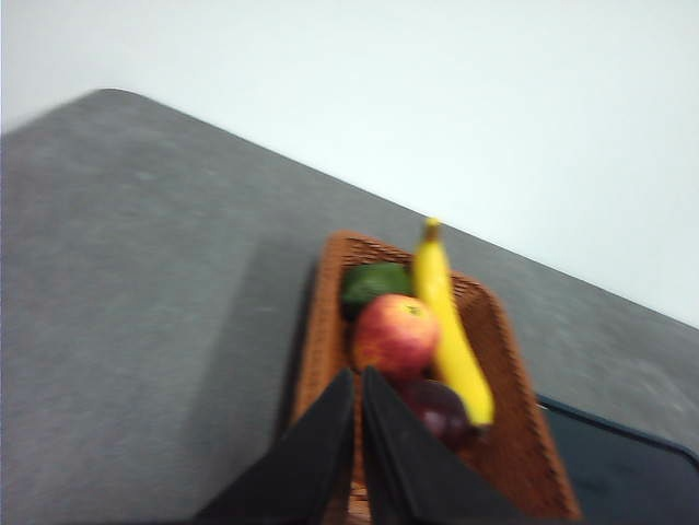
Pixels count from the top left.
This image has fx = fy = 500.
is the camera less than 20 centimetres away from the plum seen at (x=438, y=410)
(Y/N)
N

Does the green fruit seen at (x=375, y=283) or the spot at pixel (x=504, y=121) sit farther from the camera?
The spot at pixel (x=504, y=121)

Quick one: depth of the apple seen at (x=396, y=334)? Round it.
38 centimetres

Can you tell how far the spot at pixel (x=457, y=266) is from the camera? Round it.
69 centimetres

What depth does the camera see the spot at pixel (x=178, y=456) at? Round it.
30 centimetres

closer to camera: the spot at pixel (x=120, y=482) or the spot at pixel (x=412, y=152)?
The spot at pixel (x=120, y=482)

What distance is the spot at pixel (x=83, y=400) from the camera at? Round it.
31 centimetres

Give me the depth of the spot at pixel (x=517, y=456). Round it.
37 centimetres

